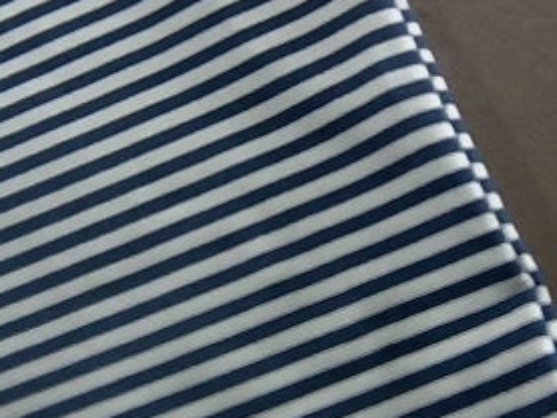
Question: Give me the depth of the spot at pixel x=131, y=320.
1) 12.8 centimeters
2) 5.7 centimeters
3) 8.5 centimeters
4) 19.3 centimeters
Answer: 4)

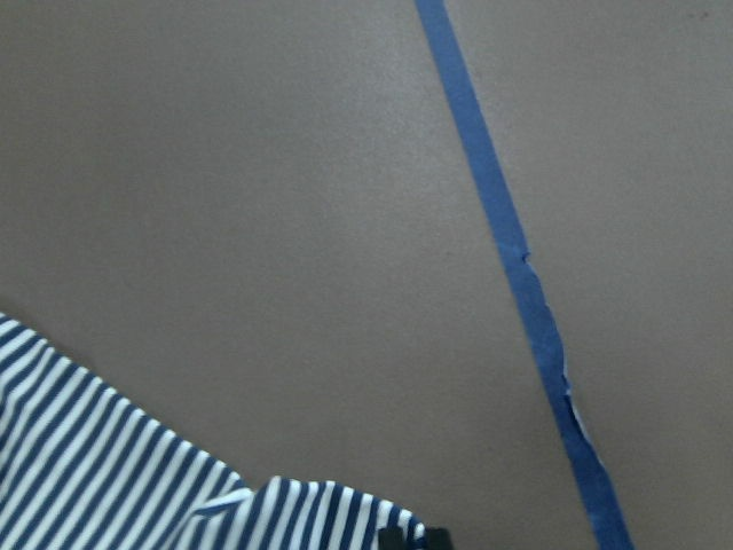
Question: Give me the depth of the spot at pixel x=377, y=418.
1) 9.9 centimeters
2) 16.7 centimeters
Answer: 2)

